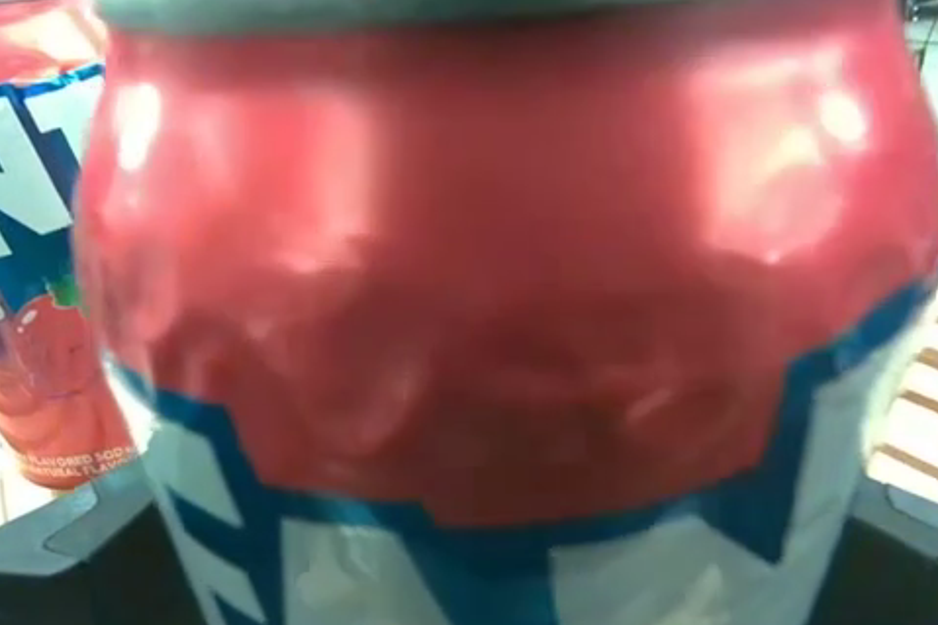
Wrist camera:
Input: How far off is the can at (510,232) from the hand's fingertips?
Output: 7.2 centimetres
